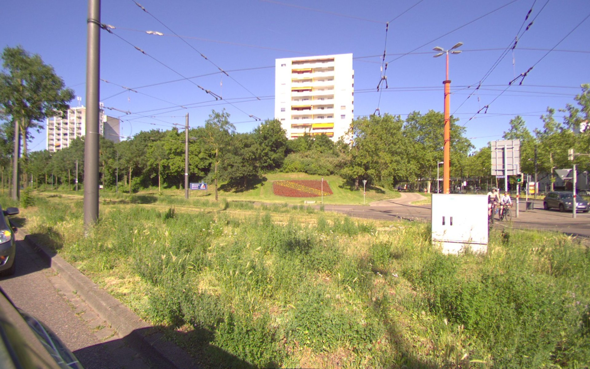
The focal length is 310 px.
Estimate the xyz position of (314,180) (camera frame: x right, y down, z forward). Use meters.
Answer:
(4.12, -0.49, 52.02)

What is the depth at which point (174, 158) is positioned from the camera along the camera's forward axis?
53114 mm

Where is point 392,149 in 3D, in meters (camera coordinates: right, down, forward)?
(23.26, -7.57, 69.72)

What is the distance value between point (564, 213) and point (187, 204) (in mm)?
28433

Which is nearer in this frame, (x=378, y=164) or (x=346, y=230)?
(x=346, y=230)

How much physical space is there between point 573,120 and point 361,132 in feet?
80.6

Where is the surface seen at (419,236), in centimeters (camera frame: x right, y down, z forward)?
(316, 127, 747)

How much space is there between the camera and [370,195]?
48.1 m

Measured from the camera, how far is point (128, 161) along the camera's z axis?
3899cm

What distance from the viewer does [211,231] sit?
27.6 ft

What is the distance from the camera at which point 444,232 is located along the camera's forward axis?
7100mm

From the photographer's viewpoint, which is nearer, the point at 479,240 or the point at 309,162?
the point at 479,240

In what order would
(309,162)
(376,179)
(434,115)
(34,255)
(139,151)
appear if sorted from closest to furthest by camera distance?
(34,255)
(139,151)
(376,179)
(309,162)
(434,115)

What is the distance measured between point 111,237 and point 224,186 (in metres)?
45.3

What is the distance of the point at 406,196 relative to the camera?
56.3 m

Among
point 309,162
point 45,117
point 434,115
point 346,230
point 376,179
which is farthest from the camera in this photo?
point 434,115

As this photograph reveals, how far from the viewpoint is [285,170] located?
180 feet

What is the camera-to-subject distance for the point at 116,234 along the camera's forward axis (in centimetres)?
652

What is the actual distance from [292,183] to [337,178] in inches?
344

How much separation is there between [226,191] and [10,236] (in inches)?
1784

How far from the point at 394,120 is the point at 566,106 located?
39167 millimetres

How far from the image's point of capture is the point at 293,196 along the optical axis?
43.5 metres

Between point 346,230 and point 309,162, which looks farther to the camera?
point 309,162
